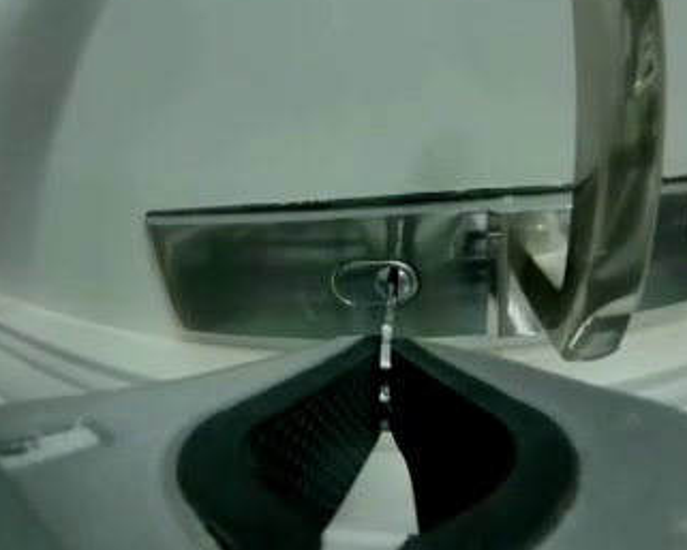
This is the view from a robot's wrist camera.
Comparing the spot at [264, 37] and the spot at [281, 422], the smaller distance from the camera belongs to the spot at [281, 422].
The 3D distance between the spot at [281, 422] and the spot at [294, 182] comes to 0.105 m.
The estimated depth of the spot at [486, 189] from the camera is 0.129 m.
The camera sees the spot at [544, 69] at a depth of 0.098 m.
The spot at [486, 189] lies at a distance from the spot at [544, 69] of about 0.059 m.
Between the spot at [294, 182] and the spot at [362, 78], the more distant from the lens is the spot at [294, 182].
